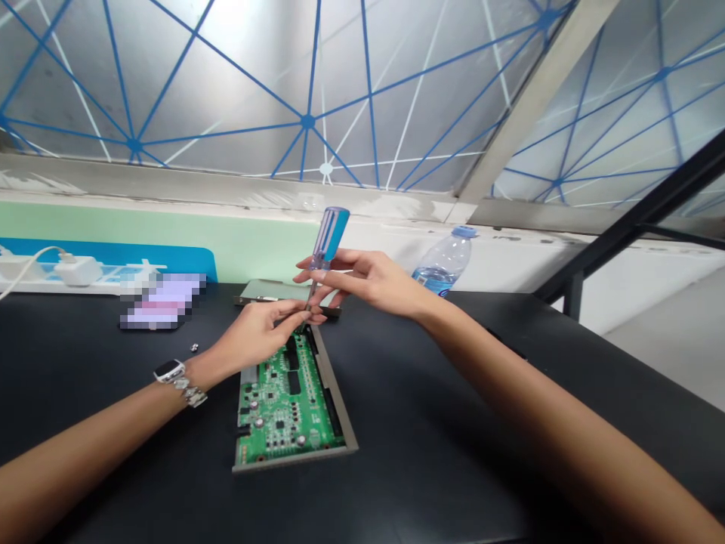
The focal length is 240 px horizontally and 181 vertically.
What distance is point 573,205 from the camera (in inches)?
27.28

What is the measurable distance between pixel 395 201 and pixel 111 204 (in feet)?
1.64

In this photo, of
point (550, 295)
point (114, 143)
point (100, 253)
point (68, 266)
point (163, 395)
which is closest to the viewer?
point (163, 395)

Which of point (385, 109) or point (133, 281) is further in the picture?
point (385, 109)

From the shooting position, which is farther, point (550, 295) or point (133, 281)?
point (550, 295)

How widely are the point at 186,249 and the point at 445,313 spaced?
41.6cm

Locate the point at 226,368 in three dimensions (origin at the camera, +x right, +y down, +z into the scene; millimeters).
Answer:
(-128, 121, 204)

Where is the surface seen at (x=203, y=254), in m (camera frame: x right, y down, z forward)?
(-0.285, -0.042, 0.379)

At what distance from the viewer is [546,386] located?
0.757ft

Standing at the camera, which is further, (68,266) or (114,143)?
(114,143)

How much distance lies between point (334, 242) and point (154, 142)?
37.7cm

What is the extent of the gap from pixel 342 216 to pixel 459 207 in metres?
0.41

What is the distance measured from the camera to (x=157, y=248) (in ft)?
1.15

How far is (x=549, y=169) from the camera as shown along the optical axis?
0.59 metres

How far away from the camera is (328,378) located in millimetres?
261

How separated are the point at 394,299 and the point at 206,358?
18.9 centimetres

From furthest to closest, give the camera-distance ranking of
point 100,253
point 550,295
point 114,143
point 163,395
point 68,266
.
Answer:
point 550,295
point 100,253
point 114,143
point 68,266
point 163,395

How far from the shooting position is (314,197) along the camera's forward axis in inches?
15.30

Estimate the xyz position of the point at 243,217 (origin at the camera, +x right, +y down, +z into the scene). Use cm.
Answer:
(-19.3, -11.9, 35.6)

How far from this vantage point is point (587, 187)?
2.179 ft

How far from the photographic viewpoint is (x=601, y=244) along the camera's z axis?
0.57 m

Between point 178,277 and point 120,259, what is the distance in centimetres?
11.5

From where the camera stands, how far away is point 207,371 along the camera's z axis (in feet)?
0.64
